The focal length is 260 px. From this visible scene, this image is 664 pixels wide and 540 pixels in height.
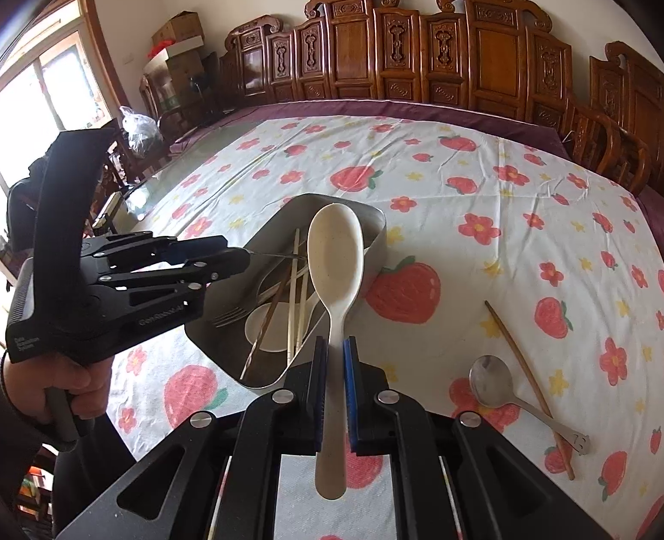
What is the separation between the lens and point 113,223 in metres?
0.480

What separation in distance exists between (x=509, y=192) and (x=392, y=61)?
1.047m

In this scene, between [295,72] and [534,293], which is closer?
[534,293]

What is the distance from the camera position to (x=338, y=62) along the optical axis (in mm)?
1054

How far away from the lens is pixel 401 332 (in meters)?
0.231

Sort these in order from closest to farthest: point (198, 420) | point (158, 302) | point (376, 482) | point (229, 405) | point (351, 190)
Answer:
point (198, 420), point (158, 302), point (376, 482), point (229, 405), point (351, 190)

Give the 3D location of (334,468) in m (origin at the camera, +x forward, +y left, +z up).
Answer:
(0.091, -0.001, -0.086)

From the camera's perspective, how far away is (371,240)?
29.6 centimetres

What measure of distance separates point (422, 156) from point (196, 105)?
5.651 ft

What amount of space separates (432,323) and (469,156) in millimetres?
352

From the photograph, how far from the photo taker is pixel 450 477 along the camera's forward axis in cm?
5.4

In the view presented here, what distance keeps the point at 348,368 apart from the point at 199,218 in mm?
430

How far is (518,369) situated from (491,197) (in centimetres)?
25.5

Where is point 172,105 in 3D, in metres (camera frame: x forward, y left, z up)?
(1.357, 1.129, 1.182)

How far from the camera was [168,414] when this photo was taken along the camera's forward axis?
20.9 centimetres

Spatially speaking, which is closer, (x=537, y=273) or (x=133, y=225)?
(x=537, y=273)

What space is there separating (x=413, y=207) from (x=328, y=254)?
0.758 feet

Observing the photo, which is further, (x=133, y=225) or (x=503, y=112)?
(x=503, y=112)

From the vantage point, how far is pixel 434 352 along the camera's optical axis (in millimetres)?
212

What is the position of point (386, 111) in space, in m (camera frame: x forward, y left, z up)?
(0.917, -0.217, 0.643)

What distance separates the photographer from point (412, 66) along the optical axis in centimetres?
89.8

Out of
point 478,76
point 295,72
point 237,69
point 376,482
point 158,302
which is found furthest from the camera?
point 237,69

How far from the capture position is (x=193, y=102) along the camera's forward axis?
1362 mm
